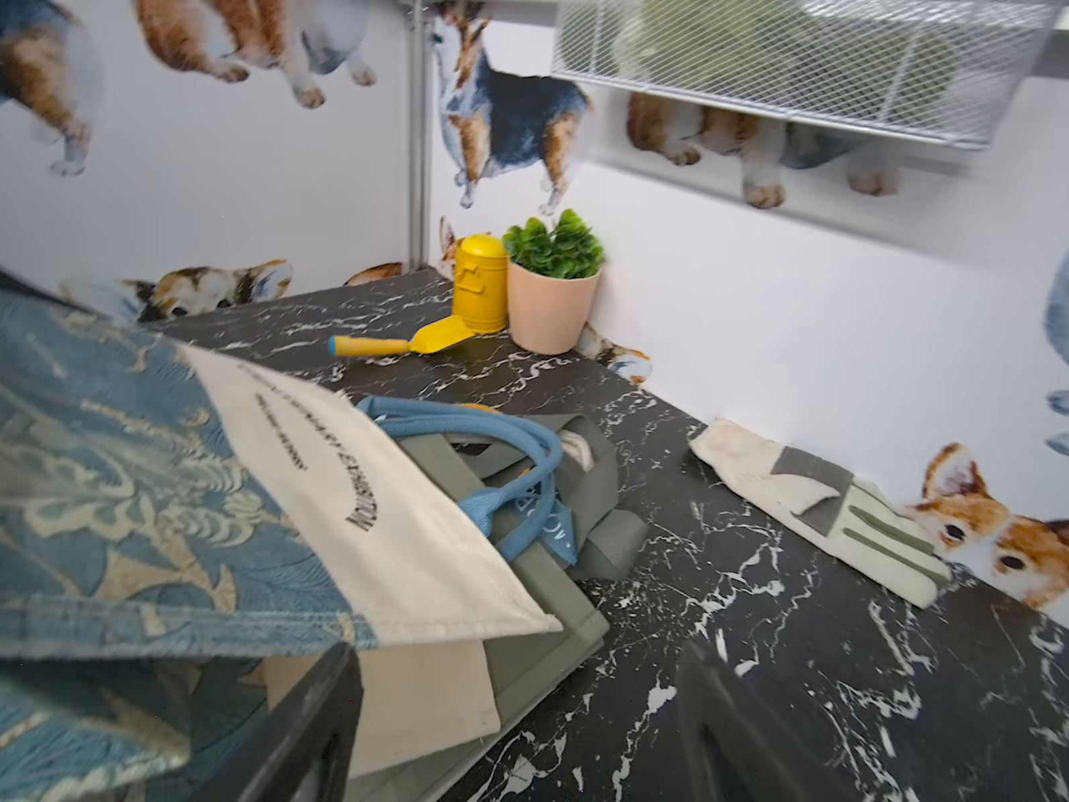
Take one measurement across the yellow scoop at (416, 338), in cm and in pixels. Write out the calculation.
Real size ≈ 19.1 cm
Opposite edges: (330, 353), (469, 329)
Size in pixels = sqrt((469 - 330)^2 + (353 - 329)^2) = 141 px
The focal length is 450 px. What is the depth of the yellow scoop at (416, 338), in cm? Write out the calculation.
Distance from the camera = focal length * real size / size in pixels = 450 * 19.1 / 141 = 61.0 cm
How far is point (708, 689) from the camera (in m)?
0.076
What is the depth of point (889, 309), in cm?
45.5
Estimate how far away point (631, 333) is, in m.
0.662
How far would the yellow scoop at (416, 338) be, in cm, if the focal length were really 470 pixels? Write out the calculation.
Distance from the camera = focal length * real size / size in pixels = 470 * 19.1 / 141 = 63.7 cm
